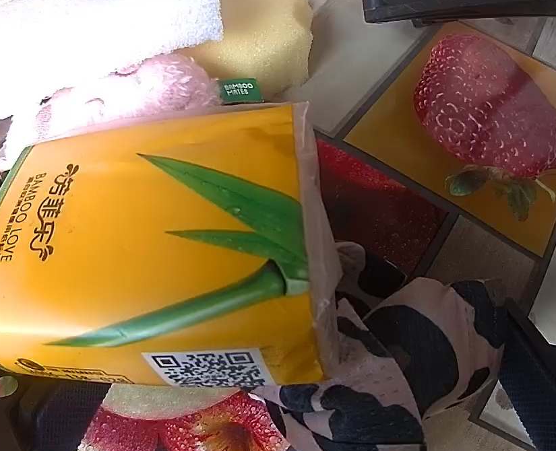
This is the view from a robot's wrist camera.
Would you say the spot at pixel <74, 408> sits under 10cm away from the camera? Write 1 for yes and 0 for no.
1
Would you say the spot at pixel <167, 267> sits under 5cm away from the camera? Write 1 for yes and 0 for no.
0
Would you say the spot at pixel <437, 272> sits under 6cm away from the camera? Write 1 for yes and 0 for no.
0
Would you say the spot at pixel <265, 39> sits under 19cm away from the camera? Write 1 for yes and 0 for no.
1
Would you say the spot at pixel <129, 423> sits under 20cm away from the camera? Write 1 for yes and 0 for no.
1
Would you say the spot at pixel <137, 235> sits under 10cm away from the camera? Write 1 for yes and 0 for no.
1
